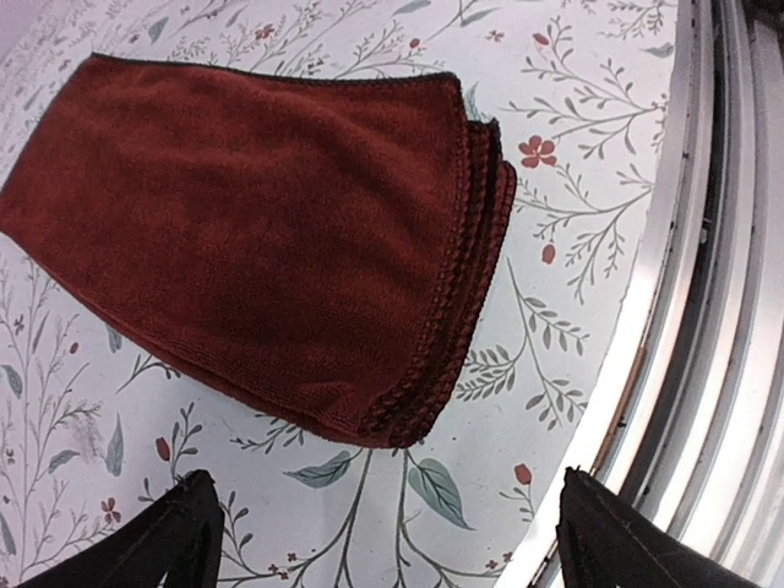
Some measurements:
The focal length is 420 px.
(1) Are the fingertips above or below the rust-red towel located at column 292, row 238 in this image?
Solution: In the image, the fingertips are below the rust-red towel located at column 292, row 238.
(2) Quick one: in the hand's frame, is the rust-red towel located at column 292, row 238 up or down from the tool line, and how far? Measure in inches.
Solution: The up/down move of the end effector in its own frame that lines it up with the rust-red towel located at column 292, row 238 is 1.4 in up.
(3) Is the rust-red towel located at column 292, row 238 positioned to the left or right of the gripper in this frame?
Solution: Pretty sure it's left.
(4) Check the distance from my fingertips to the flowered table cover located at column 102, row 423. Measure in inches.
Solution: Estimated at 6.6 in.
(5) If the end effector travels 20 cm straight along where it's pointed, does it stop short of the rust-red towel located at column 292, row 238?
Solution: No
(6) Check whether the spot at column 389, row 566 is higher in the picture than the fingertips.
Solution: No.
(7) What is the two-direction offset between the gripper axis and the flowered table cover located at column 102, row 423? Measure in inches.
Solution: It's 5.8 in left and 1.9 in down in the gripper's frame.
